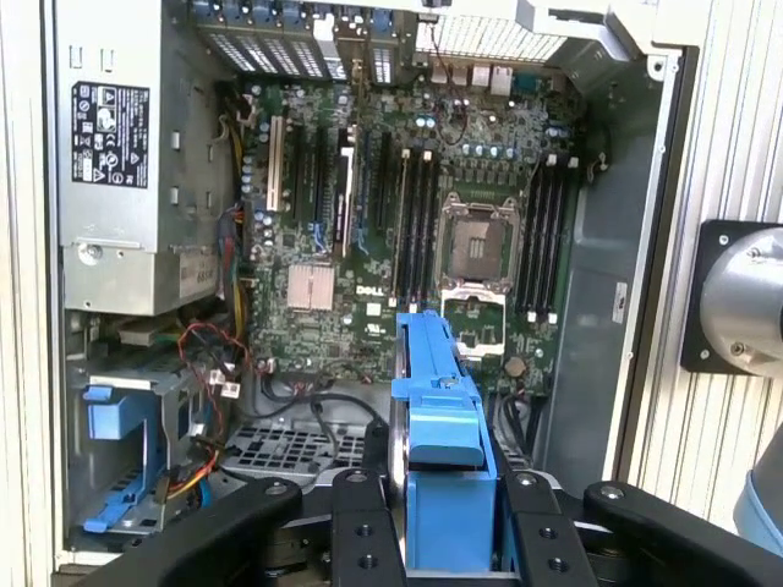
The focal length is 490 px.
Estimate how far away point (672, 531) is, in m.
0.10
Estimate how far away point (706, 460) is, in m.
0.54
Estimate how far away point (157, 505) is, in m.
0.40
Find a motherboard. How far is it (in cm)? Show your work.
Position in the image: (420, 196)
Edge pixels: (247, 219), (570, 236)
Size in the image = sqrt((570 - 247)^2 + (236 - 219)^2) = 323 px
True size ≈ 31.5 cm
Distance = focal length * true size / size in the image = 490 * 31.5 / 323 = 47.8 cm
